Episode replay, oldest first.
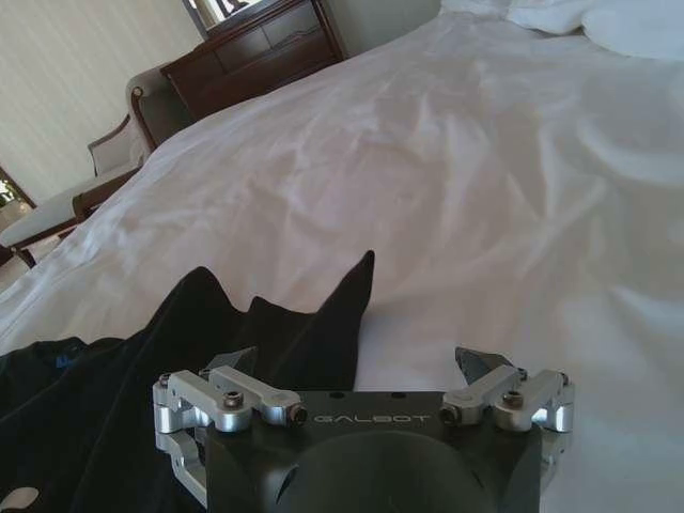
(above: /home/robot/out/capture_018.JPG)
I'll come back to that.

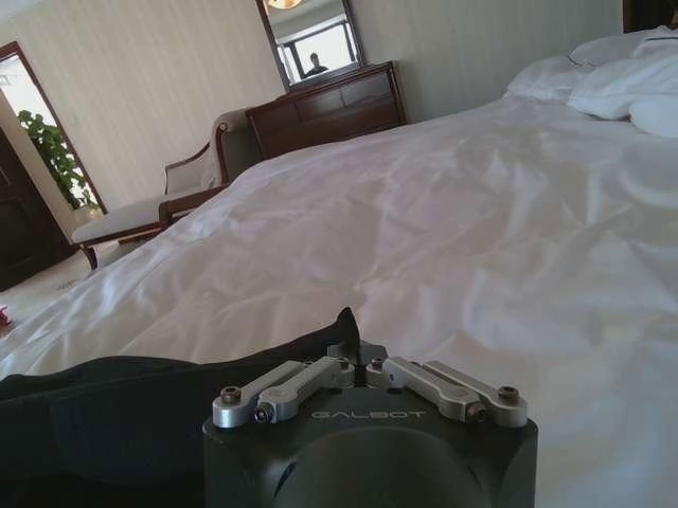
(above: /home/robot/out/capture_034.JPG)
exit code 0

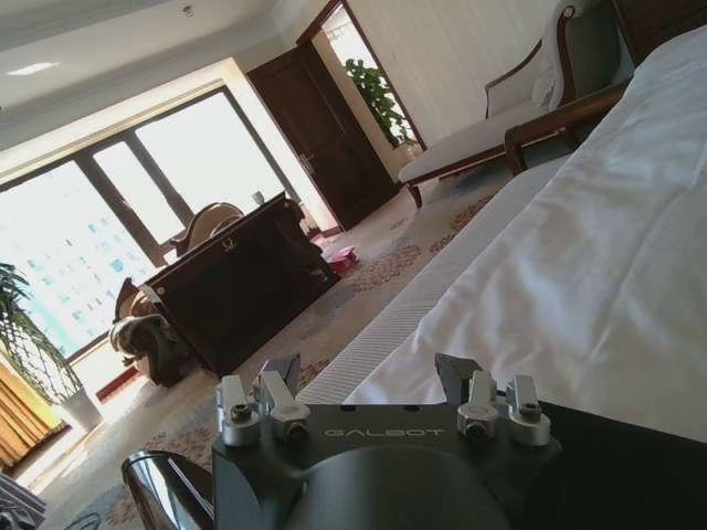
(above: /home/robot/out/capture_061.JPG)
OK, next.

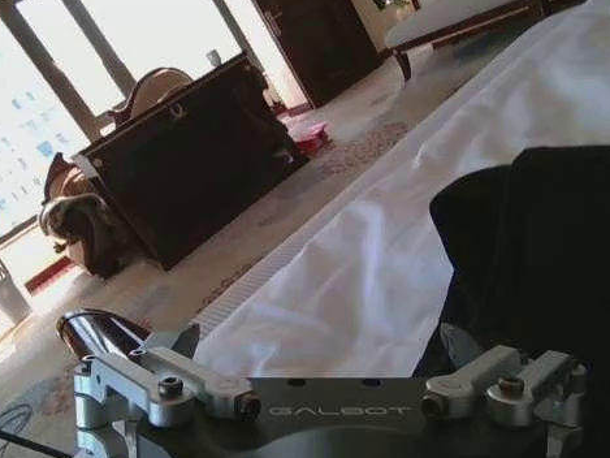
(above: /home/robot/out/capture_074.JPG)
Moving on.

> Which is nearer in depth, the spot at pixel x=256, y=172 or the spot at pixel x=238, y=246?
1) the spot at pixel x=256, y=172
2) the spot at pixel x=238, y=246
2)
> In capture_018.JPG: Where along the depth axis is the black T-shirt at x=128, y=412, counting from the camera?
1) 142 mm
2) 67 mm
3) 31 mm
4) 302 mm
4)
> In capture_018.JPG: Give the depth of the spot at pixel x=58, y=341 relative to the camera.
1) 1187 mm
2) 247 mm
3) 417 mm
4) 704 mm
3)
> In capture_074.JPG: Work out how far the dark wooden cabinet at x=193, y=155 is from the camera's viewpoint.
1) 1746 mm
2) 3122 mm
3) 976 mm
2)
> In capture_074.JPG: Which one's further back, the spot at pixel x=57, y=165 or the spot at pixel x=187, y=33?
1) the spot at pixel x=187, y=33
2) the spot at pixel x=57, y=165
1)
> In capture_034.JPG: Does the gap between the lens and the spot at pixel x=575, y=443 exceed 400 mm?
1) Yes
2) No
2)
